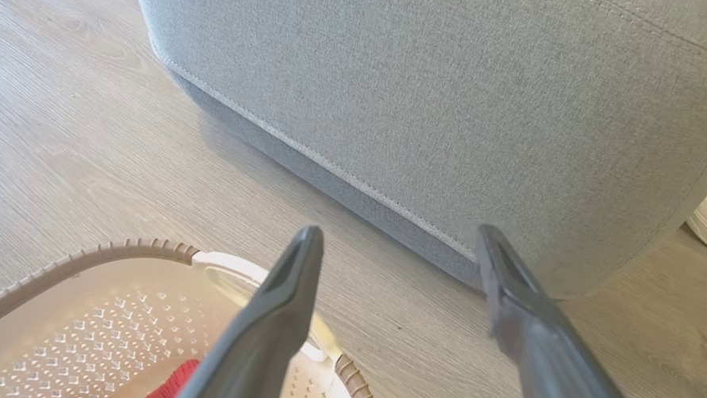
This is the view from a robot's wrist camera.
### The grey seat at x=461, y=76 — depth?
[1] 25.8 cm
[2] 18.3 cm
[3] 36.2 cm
1

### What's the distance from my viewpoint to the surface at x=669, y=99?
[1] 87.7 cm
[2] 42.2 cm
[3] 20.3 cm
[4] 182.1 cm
3

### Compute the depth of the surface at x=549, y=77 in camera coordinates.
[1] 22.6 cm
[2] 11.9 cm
1

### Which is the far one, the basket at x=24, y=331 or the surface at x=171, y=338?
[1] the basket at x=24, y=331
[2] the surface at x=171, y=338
2

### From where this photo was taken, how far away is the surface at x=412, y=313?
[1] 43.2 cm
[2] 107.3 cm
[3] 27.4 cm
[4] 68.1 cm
1

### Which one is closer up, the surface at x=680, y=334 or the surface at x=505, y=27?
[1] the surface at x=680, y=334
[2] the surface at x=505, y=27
2

